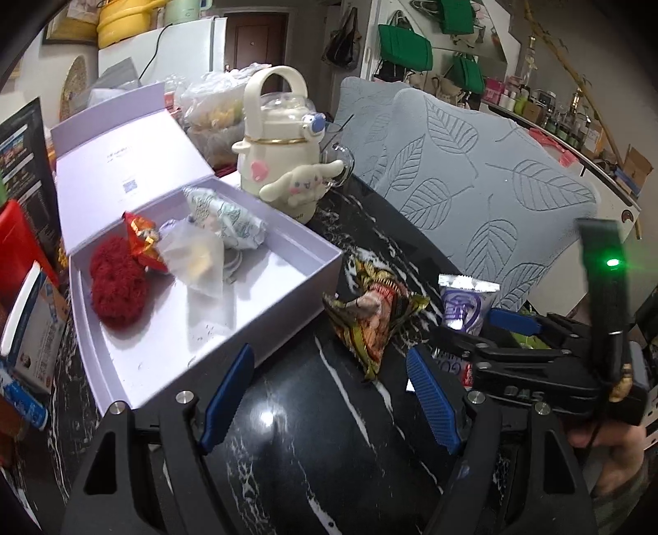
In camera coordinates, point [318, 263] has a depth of 234 mm.
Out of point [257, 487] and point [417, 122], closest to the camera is point [257, 487].
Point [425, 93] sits 388 mm from the camera.
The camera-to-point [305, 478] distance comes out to 134 mm.
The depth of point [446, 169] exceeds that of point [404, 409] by 217 mm.
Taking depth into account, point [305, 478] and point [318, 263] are 183 mm apart.
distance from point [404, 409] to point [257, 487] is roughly 128 mm
